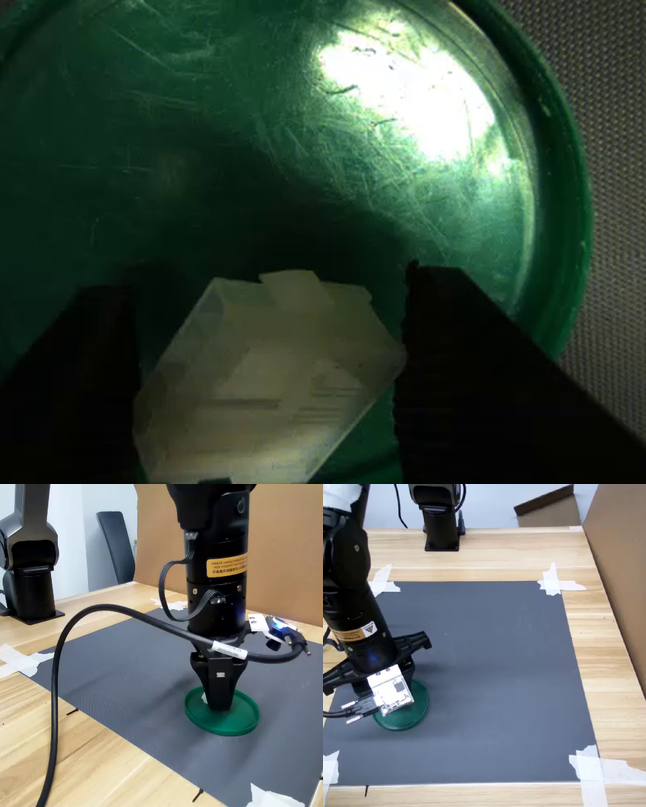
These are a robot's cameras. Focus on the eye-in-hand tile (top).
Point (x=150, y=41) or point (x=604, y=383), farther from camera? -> point (x=604, y=383)
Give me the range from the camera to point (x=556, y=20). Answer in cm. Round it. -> roughly 13 centimeters
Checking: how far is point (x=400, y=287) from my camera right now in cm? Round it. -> roughly 14 centimeters
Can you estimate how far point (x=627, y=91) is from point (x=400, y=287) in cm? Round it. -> roughly 4 centimeters
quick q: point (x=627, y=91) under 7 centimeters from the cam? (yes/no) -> no
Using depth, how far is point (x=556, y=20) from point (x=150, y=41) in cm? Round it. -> roughly 5 centimeters
